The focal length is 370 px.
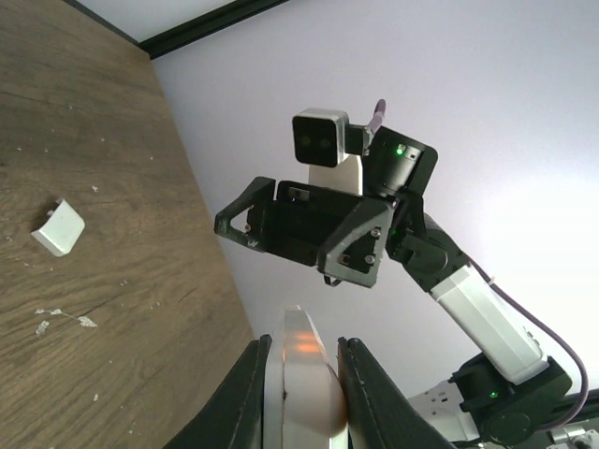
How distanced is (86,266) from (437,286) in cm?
37.3

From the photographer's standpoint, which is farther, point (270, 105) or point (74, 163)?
point (270, 105)

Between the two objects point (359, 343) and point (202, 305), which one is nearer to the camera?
point (359, 343)

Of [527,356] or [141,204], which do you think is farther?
[141,204]

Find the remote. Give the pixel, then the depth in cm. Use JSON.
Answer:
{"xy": [302, 360], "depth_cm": 7.7}

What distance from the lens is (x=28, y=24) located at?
1.389ft

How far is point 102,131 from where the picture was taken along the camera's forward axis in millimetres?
493

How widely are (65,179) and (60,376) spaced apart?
8.14 inches

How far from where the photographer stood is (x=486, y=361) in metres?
0.443

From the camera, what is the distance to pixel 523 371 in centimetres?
40.7

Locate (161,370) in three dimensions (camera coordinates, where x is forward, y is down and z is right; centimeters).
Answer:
(44.9, 17.7, -17.5)

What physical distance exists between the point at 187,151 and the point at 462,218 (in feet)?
1.983

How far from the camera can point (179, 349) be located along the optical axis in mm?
502

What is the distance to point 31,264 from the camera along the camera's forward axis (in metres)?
0.324

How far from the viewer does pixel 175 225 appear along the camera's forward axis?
60.9 centimetres

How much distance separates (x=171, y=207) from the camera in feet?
2.020

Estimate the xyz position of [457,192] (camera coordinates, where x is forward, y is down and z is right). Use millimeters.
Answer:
(759, -74, 319)

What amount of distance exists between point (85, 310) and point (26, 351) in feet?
0.246
